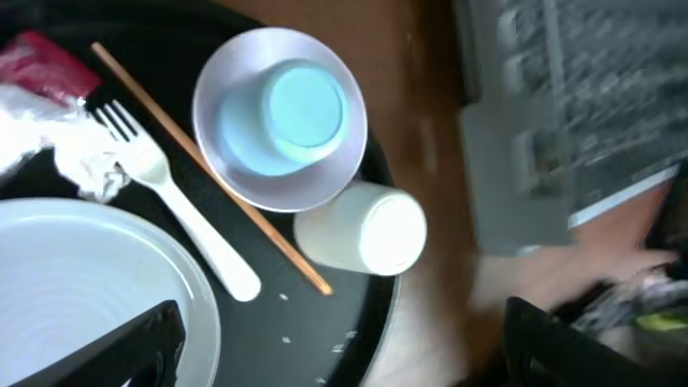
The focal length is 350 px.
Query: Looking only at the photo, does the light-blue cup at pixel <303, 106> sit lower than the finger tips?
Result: No.
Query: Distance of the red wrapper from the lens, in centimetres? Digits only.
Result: 19.5
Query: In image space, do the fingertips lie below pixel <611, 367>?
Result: No.
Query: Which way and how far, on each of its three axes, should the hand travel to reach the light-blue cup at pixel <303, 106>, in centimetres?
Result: left by 2.2, then up by 3.1, then forward by 12.1
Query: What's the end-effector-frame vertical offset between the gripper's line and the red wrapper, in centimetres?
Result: up by 5.2
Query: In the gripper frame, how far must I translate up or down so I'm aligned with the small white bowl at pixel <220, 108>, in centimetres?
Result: up by 2.5
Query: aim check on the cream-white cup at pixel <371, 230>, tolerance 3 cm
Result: No.
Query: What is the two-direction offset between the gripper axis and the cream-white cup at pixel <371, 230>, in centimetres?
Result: right by 1.7, then down by 4.7
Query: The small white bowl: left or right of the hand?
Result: left
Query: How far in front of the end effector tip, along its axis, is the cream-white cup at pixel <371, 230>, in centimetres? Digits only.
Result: 11.9
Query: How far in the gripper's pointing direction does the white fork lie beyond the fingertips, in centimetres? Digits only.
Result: 14.0
